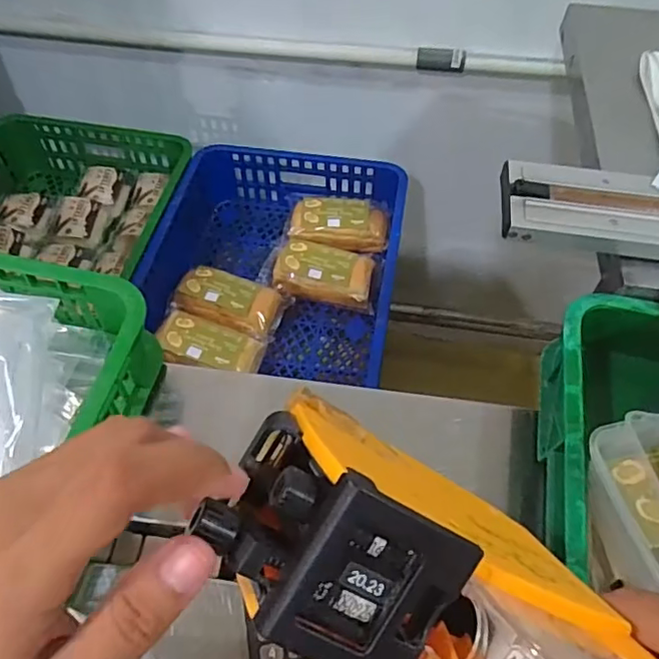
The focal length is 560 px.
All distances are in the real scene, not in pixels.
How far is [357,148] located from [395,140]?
0.094 meters

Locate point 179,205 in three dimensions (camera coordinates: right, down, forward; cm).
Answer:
(-27.2, -22.5, 102.8)

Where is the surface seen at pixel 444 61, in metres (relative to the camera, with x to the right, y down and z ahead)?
(0.214, -0.501, 1.056)

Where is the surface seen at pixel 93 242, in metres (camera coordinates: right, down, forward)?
(-0.468, -0.172, 1.120)

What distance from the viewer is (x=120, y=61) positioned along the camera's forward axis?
49.06 inches

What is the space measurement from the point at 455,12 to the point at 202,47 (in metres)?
0.530

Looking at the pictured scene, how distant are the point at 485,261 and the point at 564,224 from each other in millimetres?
1132

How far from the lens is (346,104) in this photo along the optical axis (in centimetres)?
132.0

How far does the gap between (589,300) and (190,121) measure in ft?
3.474

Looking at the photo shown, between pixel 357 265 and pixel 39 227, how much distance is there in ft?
2.078

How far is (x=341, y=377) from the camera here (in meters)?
1.010

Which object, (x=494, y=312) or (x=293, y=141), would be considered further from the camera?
(x=494, y=312)

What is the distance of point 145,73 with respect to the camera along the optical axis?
1.258m

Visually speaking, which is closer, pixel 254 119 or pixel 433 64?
pixel 433 64

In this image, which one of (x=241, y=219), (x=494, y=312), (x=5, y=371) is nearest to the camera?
(x=5, y=371)

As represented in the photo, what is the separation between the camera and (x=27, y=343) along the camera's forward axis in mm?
493

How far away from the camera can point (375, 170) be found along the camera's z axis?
1110 millimetres

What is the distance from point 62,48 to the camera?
1229 millimetres

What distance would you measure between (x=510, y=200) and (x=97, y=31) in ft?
3.446

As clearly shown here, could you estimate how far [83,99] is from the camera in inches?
51.32

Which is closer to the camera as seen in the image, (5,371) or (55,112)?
(5,371)

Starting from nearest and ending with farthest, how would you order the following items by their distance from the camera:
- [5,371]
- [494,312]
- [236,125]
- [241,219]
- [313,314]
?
[5,371] < [313,314] < [241,219] < [236,125] < [494,312]

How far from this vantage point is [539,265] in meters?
1.575
